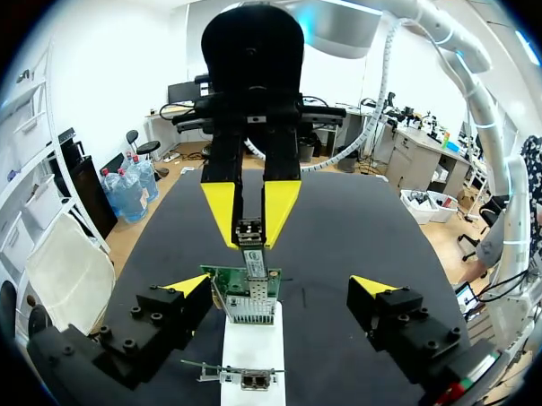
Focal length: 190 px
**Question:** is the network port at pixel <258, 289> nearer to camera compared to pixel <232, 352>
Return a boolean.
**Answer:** True

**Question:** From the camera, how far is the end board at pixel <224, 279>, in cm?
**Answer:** Around 15.2 cm

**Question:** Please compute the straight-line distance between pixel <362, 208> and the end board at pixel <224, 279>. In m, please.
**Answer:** Around 0.405 m

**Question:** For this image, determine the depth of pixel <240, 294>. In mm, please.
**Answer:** Around 163 mm

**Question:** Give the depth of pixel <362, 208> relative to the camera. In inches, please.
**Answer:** Around 17.5 in

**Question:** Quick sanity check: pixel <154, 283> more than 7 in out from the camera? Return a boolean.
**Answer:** True

